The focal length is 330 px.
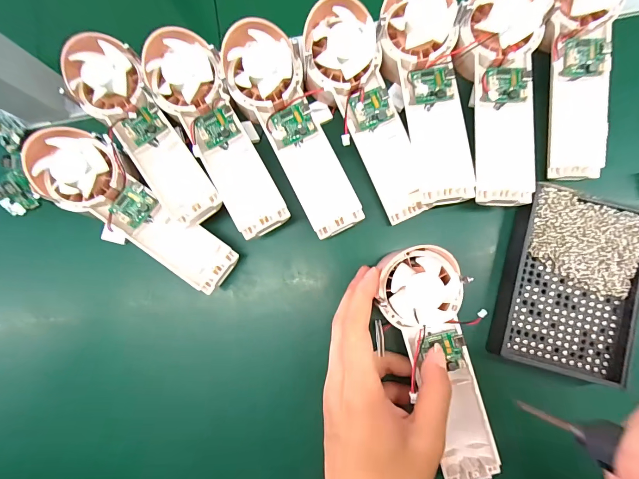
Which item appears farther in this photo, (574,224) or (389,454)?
(574,224)

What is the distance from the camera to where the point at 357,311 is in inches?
8.63

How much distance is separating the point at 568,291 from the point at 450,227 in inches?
3.92

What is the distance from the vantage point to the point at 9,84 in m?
0.26

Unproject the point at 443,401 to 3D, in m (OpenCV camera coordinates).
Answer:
(0.081, 0.107, 0.216)

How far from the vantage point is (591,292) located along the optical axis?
25.3cm

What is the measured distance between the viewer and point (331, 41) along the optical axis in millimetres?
253

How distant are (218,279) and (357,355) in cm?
13.2

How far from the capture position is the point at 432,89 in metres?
0.26

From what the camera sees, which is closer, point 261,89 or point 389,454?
point 389,454

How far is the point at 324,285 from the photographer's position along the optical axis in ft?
0.93

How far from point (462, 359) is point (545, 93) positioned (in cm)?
22.0

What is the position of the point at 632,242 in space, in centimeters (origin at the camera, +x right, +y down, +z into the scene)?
(23.6, 0.2, 24.7)

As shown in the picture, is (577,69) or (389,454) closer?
(389,454)

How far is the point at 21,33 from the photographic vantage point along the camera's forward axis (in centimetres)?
48.8

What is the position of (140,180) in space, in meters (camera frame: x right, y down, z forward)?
(-0.148, -0.049, 0.270)

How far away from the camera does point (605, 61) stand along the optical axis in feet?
0.84

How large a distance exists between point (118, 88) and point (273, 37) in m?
0.14

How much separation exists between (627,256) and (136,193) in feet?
1.27

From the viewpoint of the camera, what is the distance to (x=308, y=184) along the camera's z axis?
268 millimetres

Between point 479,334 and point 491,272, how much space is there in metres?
0.05
